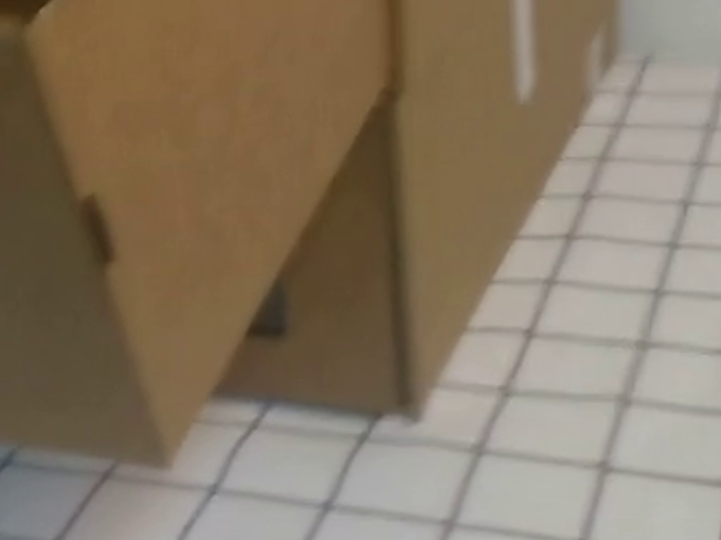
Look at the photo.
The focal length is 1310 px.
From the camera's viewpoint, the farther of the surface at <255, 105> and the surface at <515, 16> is the surface at <515, 16>.
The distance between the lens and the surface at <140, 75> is 28.9 centimetres.
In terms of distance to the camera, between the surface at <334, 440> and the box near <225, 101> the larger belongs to the surface at <334, 440>.
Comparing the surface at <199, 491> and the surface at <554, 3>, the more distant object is the surface at <554, 3>.
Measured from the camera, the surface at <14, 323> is 31.2 centimetres away.
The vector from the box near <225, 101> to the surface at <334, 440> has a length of 22.4 centimetres.
